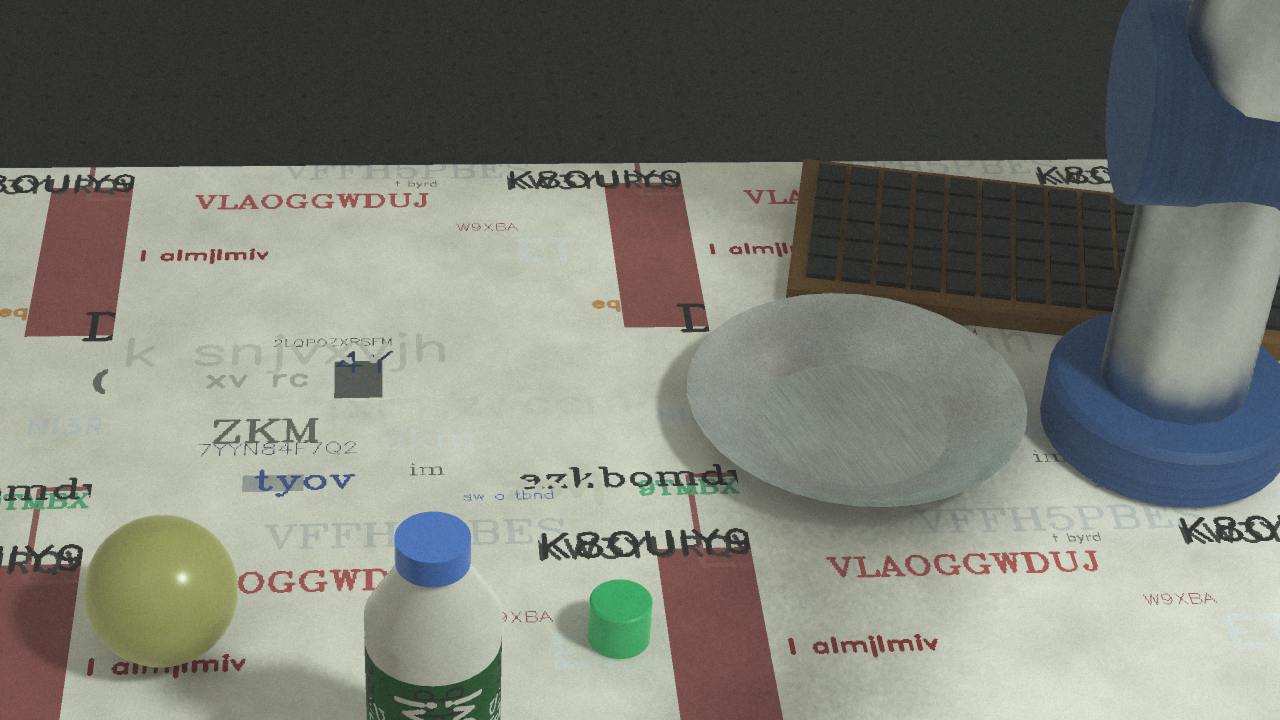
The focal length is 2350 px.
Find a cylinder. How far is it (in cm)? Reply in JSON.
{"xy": [620, 619], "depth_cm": 104.7}
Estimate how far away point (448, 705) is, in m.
0.94
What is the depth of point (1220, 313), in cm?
111.9
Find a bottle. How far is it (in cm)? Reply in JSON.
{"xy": [433, 629], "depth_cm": 92.1}
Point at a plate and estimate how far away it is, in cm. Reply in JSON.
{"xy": [856, 400], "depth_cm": 121.2}
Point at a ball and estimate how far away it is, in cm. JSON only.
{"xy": [160, 591], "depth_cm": 100.1}
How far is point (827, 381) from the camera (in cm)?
122.3
